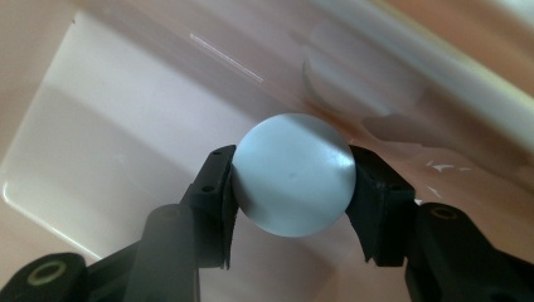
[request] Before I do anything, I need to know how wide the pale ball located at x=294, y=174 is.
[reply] Roughly 3.9 cm
